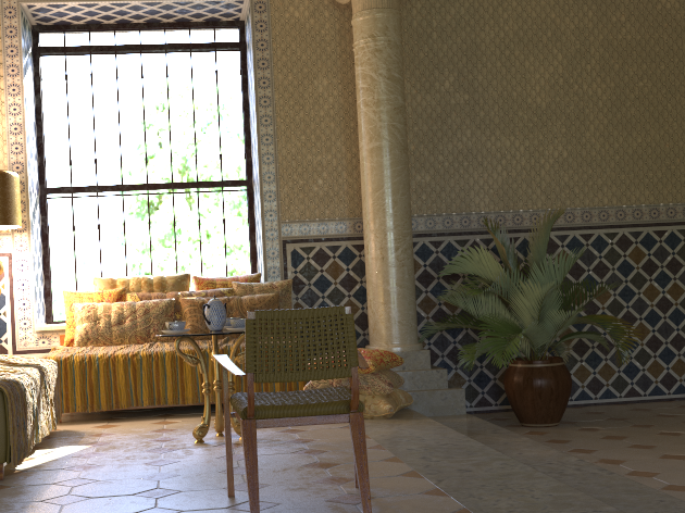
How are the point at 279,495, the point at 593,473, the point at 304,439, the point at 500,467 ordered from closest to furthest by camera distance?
the point at 279,495, the point at 500,467, the point at 593,473, the point at 304,439

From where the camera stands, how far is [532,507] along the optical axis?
5.58m

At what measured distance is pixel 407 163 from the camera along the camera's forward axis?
11446mm

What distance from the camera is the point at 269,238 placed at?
11932 millimetres

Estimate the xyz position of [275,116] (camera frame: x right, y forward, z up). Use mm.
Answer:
(-837, 12010, 1739)

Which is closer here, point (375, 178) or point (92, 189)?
point (375, 178)

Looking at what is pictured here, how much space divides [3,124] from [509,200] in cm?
636

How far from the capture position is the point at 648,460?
8.76m

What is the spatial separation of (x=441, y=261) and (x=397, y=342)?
156 centimetres

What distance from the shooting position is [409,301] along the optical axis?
445 inches

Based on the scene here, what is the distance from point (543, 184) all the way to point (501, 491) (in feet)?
23.5

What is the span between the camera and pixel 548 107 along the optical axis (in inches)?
497

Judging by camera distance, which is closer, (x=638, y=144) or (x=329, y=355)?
(x=329, y=355)

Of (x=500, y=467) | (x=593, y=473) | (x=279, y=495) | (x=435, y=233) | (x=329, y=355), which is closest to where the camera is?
(x=329, y=355)

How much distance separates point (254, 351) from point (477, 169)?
295 inches

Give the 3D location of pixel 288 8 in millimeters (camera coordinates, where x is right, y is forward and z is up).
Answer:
(-678, 12097, 3105)

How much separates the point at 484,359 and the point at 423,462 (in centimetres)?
539

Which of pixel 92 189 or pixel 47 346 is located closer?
pixel 47 346

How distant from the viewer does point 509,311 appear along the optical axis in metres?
11.4

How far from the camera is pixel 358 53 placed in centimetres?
1146

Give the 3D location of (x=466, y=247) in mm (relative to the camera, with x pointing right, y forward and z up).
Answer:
(1570, 12353, 114)

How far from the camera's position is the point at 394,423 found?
30.1 ft

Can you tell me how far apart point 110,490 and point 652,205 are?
8.74m
